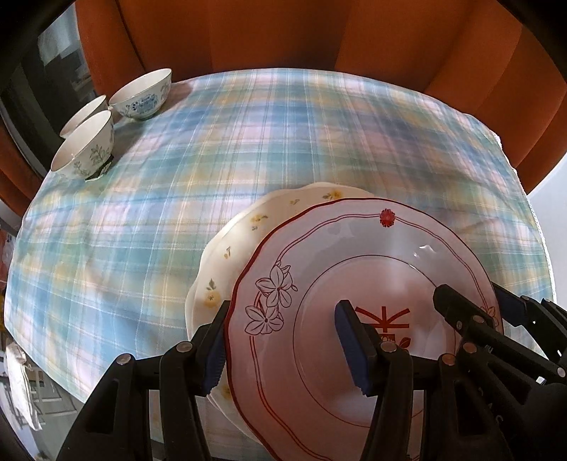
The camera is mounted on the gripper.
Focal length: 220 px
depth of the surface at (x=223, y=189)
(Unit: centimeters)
21.2
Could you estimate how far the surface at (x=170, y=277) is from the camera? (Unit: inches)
6.8
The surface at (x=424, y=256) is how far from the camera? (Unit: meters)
0.127
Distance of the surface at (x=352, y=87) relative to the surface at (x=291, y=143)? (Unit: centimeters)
23.5
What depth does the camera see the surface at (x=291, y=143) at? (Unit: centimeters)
24.4
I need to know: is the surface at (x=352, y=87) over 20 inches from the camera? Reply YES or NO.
NO
